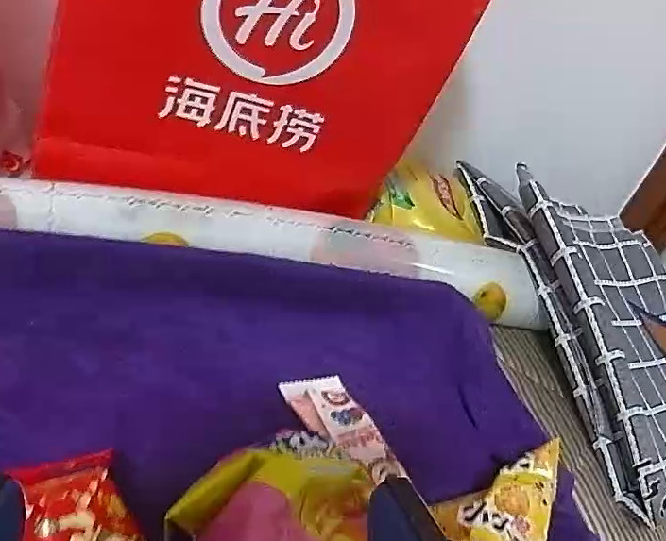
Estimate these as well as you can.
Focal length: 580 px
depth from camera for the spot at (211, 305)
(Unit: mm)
Approx. 305 mm
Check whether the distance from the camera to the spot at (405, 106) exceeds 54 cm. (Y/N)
N
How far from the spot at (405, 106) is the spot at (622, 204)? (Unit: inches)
Approx. 18.7 in
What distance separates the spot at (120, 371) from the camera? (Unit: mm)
Approx. 252 mm
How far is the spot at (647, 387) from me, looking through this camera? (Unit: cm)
Approx. 44.1 cm
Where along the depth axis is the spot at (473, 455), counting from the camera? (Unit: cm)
Approx. 31.4 cm
